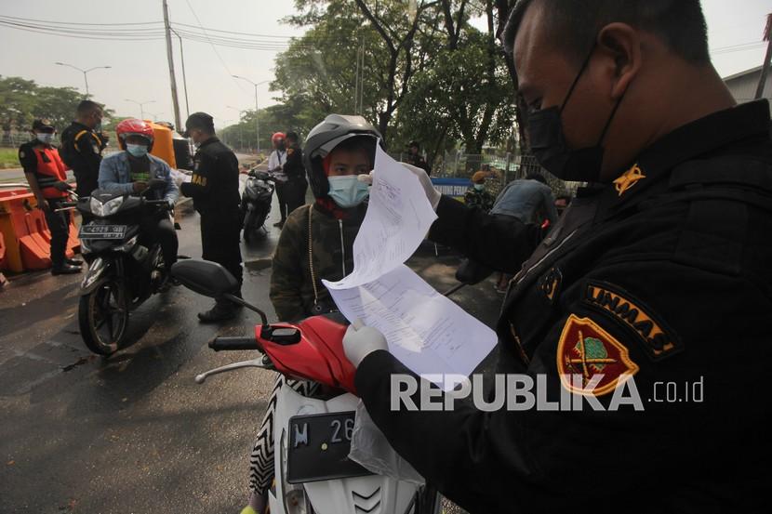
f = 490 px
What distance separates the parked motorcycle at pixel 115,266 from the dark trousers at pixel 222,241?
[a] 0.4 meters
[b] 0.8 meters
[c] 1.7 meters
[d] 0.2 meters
b
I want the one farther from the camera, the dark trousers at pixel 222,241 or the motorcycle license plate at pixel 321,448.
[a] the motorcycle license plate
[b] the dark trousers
b
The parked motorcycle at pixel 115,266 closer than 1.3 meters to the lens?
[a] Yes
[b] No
b
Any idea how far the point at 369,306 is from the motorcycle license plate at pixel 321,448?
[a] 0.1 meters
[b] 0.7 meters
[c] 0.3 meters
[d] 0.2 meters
c
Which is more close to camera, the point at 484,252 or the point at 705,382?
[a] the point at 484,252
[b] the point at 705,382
b
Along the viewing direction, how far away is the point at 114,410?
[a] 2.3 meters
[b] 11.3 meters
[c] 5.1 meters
a
